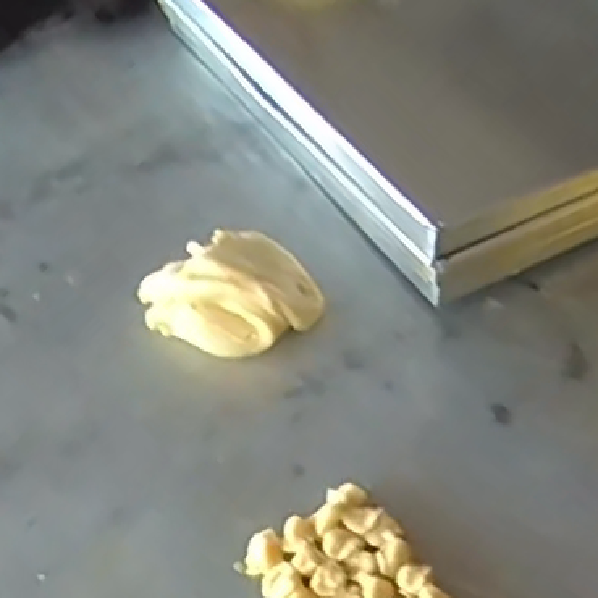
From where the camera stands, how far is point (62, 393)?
670mm

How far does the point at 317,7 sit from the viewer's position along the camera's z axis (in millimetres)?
997

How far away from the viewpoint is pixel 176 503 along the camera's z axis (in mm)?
595

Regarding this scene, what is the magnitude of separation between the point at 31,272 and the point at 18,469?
0.587ft

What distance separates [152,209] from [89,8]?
33.8 centimetres

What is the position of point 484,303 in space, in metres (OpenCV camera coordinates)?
(0.135, 0.003, 0.690)

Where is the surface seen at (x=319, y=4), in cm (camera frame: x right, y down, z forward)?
(2.3, -30.0, 99.5)

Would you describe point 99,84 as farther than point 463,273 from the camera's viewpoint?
Yes

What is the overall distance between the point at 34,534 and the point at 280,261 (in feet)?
0.767

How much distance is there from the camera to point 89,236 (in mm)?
780

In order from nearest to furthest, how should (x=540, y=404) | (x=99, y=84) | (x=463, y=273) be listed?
(x=540, y=404) → (x=463, y=273) → (x=99, y=84)

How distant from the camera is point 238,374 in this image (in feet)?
2.171

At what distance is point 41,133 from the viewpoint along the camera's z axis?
89.4 cm

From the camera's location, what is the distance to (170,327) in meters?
0.687

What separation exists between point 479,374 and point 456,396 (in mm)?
24

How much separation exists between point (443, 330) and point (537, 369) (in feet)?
0.248

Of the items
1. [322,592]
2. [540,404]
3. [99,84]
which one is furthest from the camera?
[99,84]

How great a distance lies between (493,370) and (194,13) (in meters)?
0.439

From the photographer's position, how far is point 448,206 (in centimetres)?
104.4

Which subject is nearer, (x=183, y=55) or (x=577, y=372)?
(x=577, y=372)

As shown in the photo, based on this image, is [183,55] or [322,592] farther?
[183,55]

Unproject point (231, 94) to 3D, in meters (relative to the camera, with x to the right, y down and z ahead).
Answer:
(-0.058, -0.185, 0.892)

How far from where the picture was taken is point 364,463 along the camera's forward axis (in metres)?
0.602
